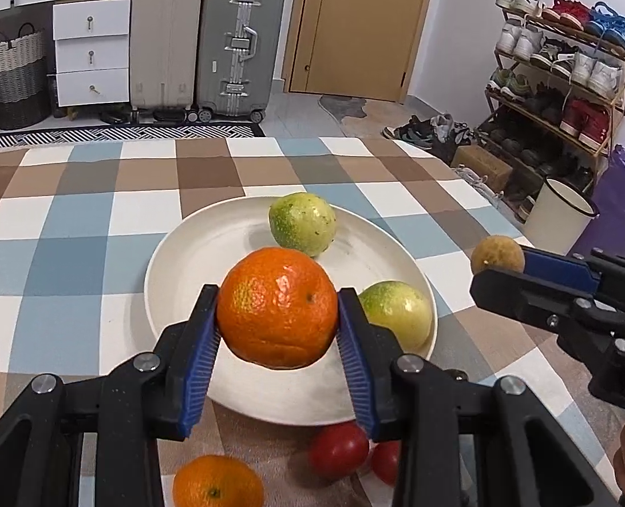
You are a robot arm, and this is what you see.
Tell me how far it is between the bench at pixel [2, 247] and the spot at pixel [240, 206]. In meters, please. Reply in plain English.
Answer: roughly 0.243 meters
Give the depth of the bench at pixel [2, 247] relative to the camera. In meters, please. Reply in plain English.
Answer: Approximately 0.238 meters.
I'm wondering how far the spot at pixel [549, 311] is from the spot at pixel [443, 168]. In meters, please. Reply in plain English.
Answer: Roughly 0.468 meters in a straight line.
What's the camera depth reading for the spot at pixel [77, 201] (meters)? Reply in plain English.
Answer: About 0.310 meters.
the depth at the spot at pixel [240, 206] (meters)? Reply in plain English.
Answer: The depth is 0.321 meters.
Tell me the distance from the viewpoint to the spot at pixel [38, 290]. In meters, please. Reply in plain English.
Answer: The camera is 0.223 meters from the spot at pixel [38, 290].
